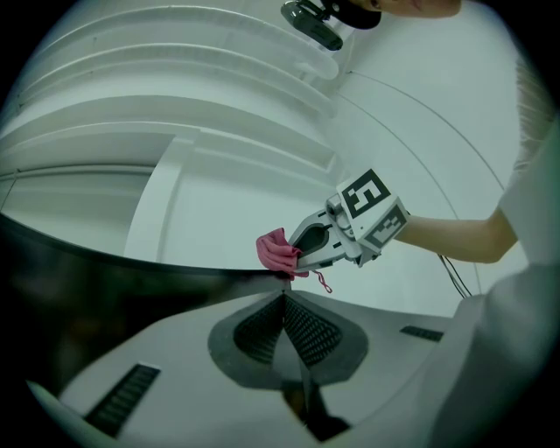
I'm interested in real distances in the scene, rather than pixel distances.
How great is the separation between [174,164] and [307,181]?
25.31 inches

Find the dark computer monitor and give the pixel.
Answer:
(88, 298)

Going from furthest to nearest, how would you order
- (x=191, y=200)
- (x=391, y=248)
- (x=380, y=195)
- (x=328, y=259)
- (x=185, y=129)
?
(x=391, y=248) → (x=185, y=129) → (x=191, y=200) → (x=328, y=259) → (x=380, y=195)

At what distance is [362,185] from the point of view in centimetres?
15.1

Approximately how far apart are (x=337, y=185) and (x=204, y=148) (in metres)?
0.825

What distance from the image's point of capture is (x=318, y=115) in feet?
3.071

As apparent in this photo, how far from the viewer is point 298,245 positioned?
0.228 m

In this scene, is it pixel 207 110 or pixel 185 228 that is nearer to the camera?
pixel 185 228

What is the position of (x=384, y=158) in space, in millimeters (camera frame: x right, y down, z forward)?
(637, -407, 635)

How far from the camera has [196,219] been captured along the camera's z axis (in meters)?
0.348

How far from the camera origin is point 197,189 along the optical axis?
0.387 meters

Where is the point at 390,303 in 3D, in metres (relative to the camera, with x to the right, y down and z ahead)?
(0.598, 0.424, 0.531)

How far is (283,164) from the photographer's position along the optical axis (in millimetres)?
699

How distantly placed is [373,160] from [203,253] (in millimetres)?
1004

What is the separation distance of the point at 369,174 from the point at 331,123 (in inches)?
46.37

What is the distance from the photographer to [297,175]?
0.715 metres

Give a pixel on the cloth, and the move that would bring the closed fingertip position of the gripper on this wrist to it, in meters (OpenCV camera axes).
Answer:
(277,253), offset (-0.012, -0.011, 0.088)

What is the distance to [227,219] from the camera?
0.398 meters

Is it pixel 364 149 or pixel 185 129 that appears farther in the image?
pixel 364 149
